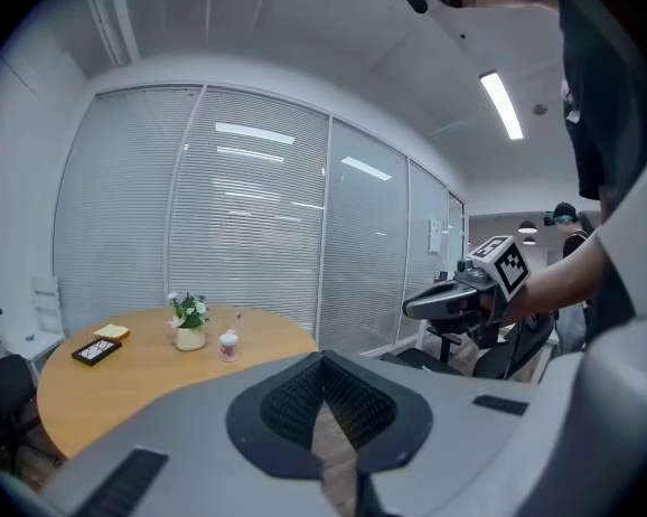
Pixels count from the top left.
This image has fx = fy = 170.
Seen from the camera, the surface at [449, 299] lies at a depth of 0.6ft.
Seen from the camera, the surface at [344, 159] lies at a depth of 4.5ft.
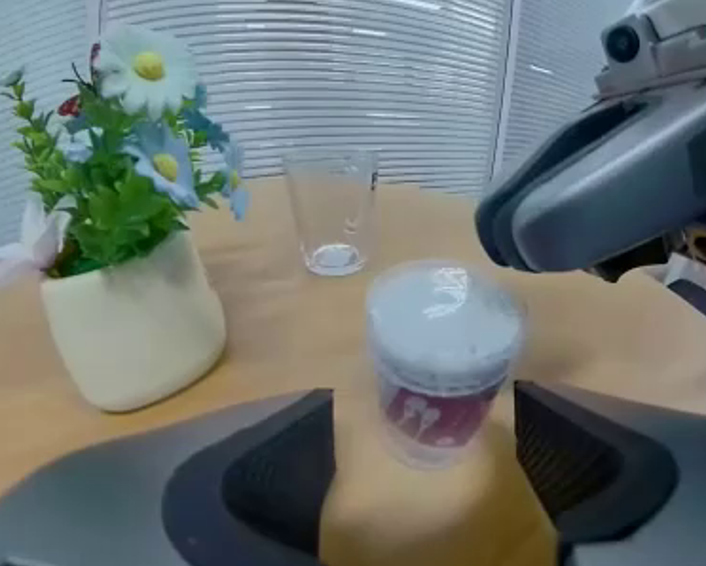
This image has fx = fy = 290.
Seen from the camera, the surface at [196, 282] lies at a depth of 0.5ft.
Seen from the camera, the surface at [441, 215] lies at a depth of 1.2ft.
